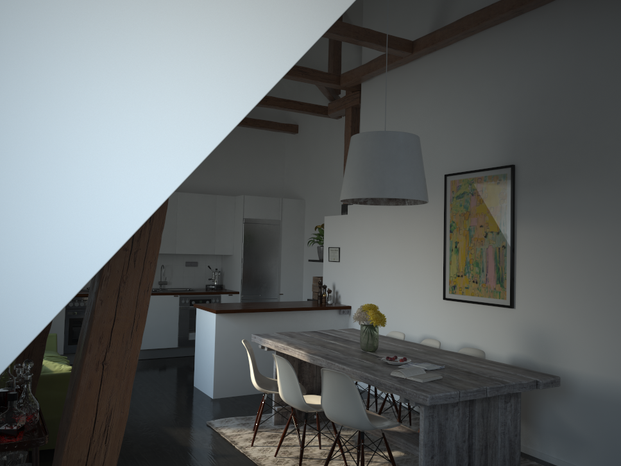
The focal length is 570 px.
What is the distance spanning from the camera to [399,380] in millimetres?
3459

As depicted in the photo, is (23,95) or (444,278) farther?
(444,278)

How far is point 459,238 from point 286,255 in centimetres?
412

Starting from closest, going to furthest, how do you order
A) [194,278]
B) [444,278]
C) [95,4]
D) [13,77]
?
[13,77], [95,4], [444,278], [194,278]

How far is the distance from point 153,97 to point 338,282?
19.4ft

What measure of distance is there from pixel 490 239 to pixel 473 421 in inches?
71.0

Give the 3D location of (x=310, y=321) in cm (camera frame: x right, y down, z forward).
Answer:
(0, 100, 649)

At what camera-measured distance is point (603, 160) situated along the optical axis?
401cm

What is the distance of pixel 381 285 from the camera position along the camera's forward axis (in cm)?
622

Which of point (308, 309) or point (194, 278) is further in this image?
point (194, 278)

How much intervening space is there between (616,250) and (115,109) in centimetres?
376

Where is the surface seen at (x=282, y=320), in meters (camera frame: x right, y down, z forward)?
(-0.31, 0.97, 6.31)

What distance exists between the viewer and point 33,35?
1049 mm

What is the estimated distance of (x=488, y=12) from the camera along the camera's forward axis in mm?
4679

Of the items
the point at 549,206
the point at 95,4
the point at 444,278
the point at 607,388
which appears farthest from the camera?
the point at 444,278

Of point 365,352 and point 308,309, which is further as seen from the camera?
point 308,309

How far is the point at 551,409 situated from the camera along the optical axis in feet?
14.2

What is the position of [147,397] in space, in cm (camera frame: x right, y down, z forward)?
(-168, 169, 589)

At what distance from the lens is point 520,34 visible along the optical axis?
4.69 metres

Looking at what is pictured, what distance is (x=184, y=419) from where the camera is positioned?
5173mm

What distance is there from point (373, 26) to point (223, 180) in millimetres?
3737

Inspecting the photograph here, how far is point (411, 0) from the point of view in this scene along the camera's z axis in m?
5.95

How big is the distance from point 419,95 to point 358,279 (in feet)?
7.13
